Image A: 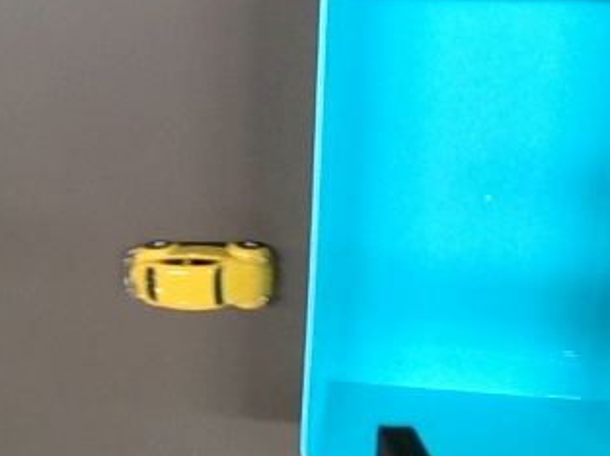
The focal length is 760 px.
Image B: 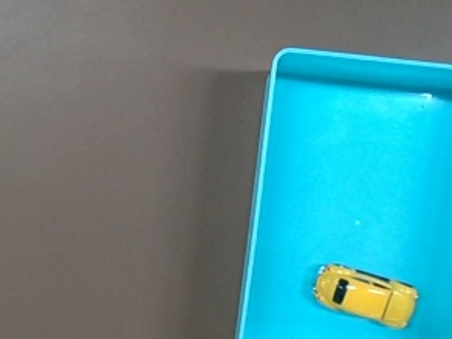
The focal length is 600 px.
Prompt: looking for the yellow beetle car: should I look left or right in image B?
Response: Right.

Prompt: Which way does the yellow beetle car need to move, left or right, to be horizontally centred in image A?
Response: Right.

